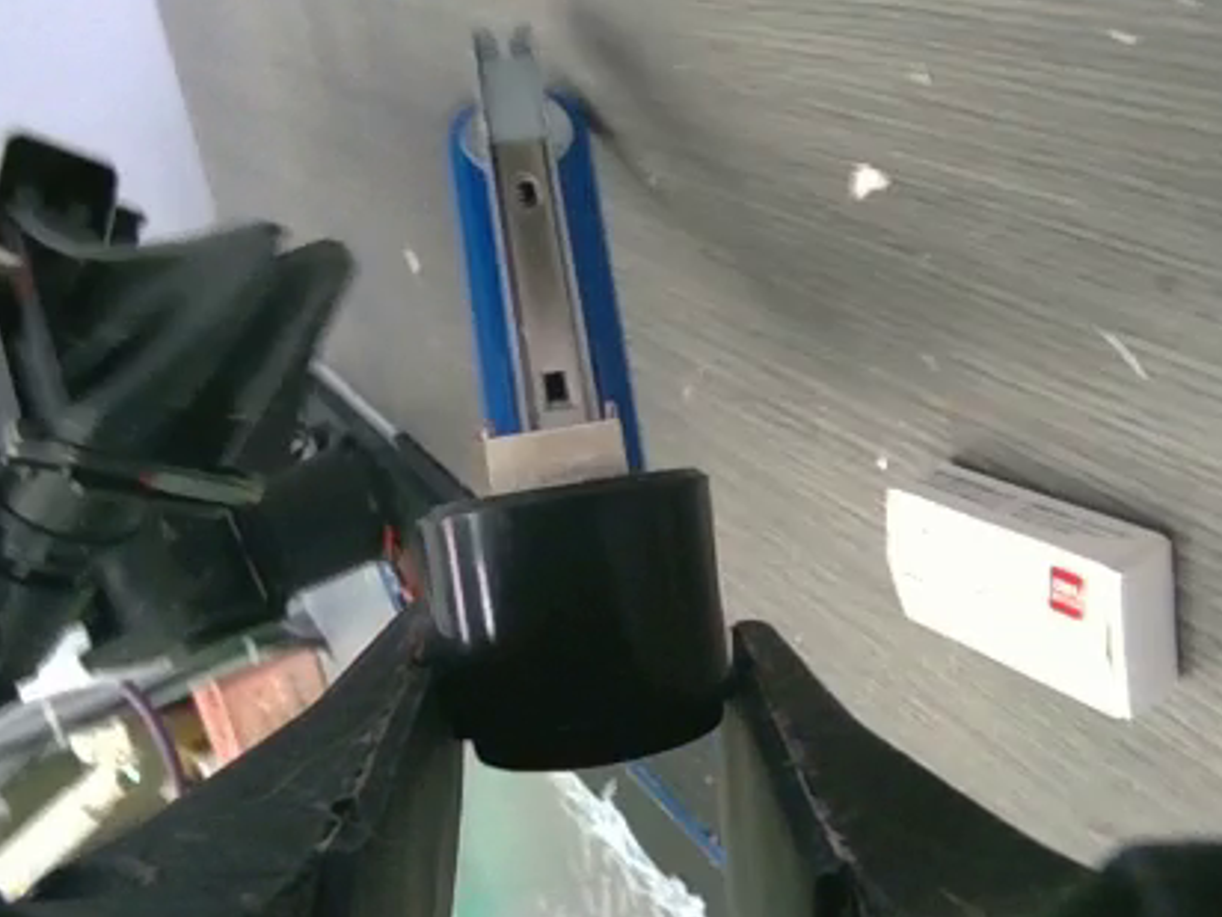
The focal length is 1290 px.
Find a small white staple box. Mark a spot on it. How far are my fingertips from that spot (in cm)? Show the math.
Where the fingertips would meet: pixel (596, 638), depth ≈ 14.9 cm
Small white staple box: pixel (1027, 577), depth ≈ 22.6 cm
Ahead = object depth − fingertip depth = 22.6 − 14.9 = 7.7 cm
Right of the fingertips ≈ 7.4 cm
Down from the fingertips ≈ -0.1 cm
Straight-line distance = √(ahead² + right² + down²) = √(7.7² + 7.4² + (-0.1)²) = 10.7 cm
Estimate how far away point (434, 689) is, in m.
0.122
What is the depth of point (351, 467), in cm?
61.6
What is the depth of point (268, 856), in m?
0.077
